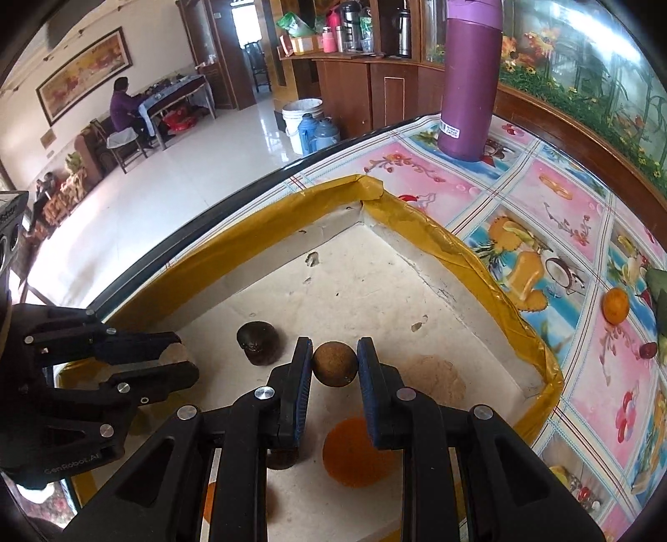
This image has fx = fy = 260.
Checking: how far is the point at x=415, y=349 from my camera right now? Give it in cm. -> about 14.0 centimeters
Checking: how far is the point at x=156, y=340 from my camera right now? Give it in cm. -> about 12.6 centimeters
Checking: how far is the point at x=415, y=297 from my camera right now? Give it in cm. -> about 15.6 centimeters
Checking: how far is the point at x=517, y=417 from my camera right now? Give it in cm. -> about 10.4 centimeters
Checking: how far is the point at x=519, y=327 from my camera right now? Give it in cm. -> about 10.6 centimeters
